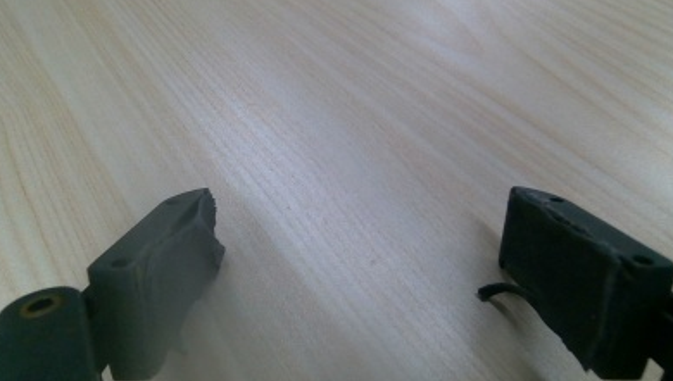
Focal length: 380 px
- For the log: distance between the spot at pixel (337, 166) and the spot at pixel (430, 243)?
[A] 0.037 m [B] 0.078 m
- [A]
- Not the pixel distance, the real one: how far is the spot at pixel (126, 228) from the spot at pixel (90, 95)?
[A] 0.058 m [B] 0.122 m
- [A]
- Depth order question: does the spot at pixel (90, 95) come after the spot at pixel (430, 243) going away from the camera?
[A] Yes [B] No
- [A]
- Would the spot at pixel (169, 23) be farther from the viewpoint than the spot at pixel (126, 228)?
[A] No [B] Yes
- [B]
- Work out how far the spot at pixel (573, 154) is from the camera's viewpoint.
[A] 0.023 m [B] 0.070 m [C] 0.040 m [D] 0.123 m
- [D]
- Say the depth of the spot at pixel (337, 166).
[A] 0.079 m [B] 0.052 m [C] 0.119 m
- [C]
- Check whether the distance from the camera to the spot at pixel (332, 135) exceeds 0.31 m.
[A] Yes [B] No
- [B]
